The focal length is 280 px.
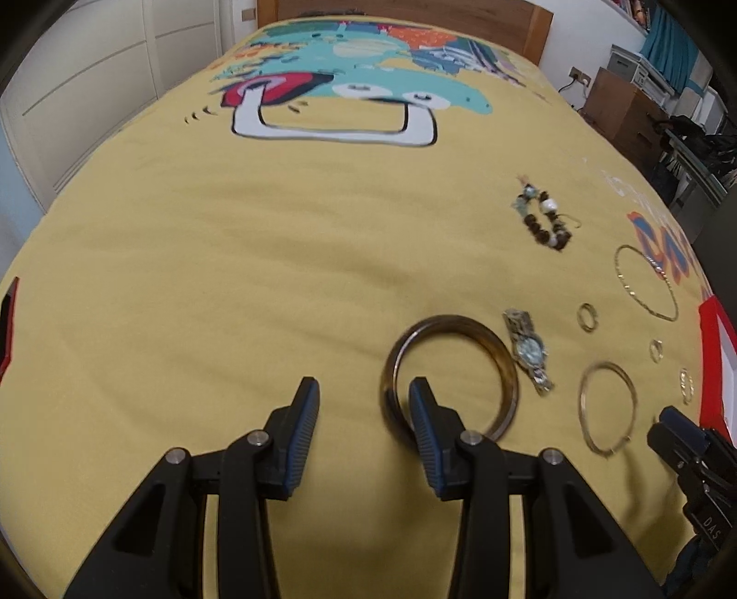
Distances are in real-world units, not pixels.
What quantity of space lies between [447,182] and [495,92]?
0.495m

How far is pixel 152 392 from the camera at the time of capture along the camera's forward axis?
0.121m

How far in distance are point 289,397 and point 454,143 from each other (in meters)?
0.274

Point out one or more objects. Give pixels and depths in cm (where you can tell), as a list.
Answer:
- brown amber bangle (501, 363)
- yellow bedspread (230, 257): 16.4 cm

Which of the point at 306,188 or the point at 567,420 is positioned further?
the point at 306,188

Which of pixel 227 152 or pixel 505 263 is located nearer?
pixel 505 263

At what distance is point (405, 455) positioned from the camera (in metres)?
0.120

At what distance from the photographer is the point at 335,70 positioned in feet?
1.254

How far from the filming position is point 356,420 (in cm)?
12.6

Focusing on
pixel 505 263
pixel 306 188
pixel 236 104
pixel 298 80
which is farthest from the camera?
pixel 298 80

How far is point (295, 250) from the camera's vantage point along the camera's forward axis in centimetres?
16.8

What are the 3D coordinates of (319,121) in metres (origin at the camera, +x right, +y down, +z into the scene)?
(-0.049, -0.205, 0.254)

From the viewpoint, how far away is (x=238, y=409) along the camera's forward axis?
0.124m

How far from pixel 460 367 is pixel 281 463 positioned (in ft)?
0.339

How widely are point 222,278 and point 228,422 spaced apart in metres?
0.085

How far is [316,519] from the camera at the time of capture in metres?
0.103

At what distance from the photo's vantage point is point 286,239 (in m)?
0.171

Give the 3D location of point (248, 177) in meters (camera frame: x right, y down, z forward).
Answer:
(-0.098, -0.111, 0.203)
